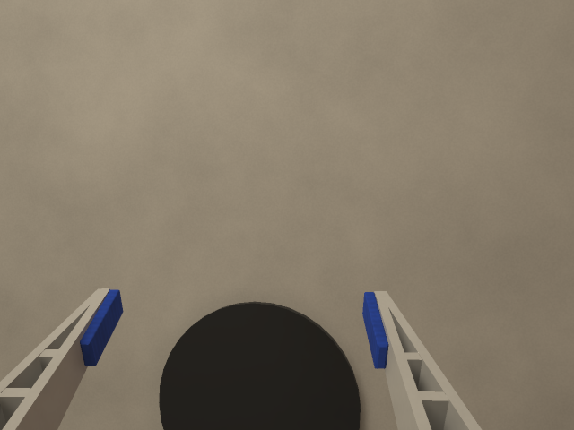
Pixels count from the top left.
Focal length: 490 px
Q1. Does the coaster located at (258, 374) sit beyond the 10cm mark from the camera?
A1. yes

